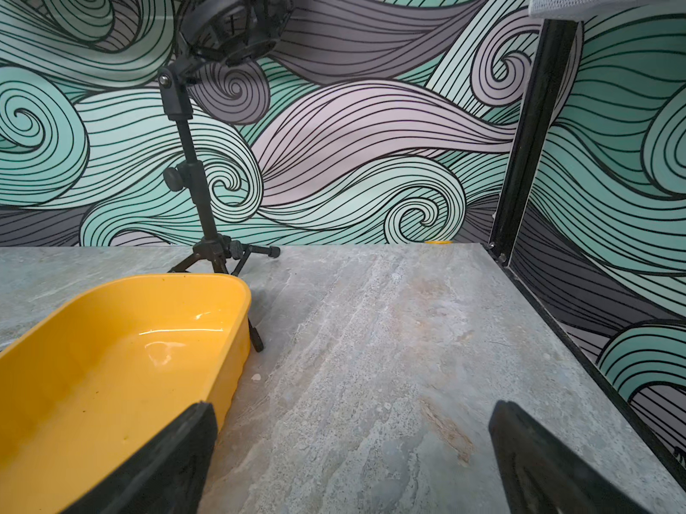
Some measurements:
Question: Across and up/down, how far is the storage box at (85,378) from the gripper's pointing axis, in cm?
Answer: The sideways and vertical offset from the gripper's axis to the storage box at (85,378) is 23.1 cm left and 11.5 cm down.

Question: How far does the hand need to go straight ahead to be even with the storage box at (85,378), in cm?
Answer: The approach depth from the fingertips to the storage box at (85,378) is about 11.6 cm.

